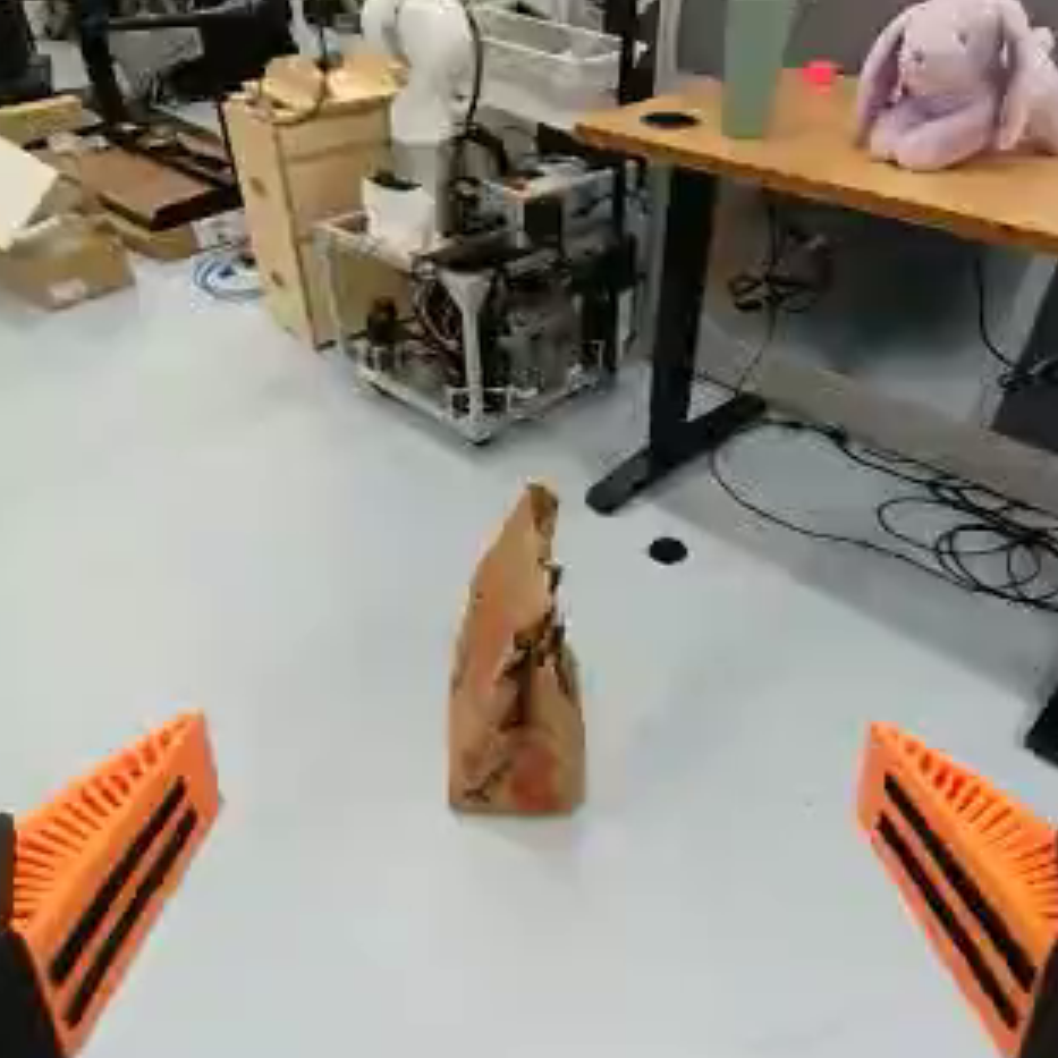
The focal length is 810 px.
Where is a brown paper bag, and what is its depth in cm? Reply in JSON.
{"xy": [518, 682], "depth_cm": 97.2}
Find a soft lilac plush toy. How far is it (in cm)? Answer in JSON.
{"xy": [967, 83], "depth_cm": 97.2}
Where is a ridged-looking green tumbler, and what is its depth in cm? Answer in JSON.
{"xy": [756, 56], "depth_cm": 109.3}
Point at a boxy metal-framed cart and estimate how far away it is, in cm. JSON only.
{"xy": [467, 328], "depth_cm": 155.0}
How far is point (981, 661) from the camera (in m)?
1.325
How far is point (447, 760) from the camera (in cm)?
116.2
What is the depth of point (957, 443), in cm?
167.6
